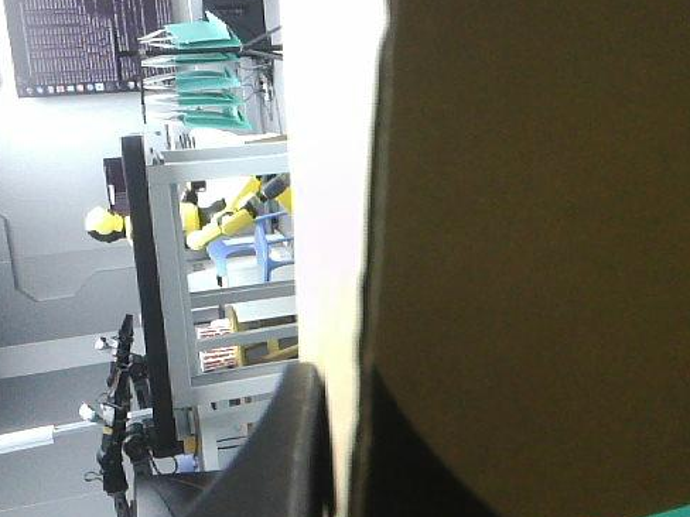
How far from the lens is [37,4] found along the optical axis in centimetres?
463.5

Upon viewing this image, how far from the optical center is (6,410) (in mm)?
4678

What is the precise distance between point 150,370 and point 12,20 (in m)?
3.79

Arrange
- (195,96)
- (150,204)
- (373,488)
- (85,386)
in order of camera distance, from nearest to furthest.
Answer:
(373,488) < (150,204) < (195,96) < (85,386)

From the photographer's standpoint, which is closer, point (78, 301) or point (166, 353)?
point (166, 353)

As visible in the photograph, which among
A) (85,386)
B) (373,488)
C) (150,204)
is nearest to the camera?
(373,488)

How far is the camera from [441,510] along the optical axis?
0.07m

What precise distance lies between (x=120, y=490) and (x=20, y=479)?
2.23 meters

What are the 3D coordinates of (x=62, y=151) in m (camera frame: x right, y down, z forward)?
(-1.989, -0.755, 4.871)

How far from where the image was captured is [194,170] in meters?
1.77

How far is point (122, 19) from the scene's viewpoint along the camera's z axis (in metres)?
4.82

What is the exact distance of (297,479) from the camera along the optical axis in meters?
0.08

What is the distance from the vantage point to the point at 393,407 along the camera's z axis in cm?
10.0

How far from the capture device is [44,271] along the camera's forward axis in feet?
16.39

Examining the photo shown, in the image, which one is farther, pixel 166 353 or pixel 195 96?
pixel 195 96

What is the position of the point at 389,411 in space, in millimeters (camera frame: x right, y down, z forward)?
(6, 21, 97)

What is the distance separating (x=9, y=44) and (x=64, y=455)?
272.3 cm

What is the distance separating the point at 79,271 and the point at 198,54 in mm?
2244

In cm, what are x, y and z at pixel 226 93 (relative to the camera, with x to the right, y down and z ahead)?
(-61.6, -86.1, 360.0)

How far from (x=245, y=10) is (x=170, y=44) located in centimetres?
108.9

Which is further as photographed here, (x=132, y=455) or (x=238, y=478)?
(x=132, y=455)

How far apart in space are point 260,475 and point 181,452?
199.9 centimetres

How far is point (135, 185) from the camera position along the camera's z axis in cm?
169.3
